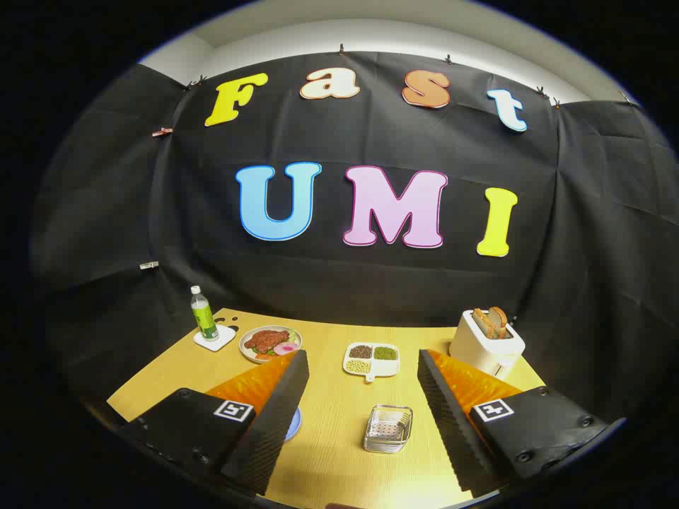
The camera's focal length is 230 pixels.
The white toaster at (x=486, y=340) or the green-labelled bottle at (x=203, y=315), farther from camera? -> The more distant is the green-labelled bottle.
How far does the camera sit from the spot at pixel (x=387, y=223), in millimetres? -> I'd say 809 millimetres.
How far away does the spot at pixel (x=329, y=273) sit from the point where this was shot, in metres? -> 0.864 metres or so.
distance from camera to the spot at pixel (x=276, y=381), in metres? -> That's 0.103 metres.
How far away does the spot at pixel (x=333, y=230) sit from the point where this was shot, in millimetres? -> I'd say 830 millimetres.
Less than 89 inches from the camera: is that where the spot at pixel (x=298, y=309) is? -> Yes.
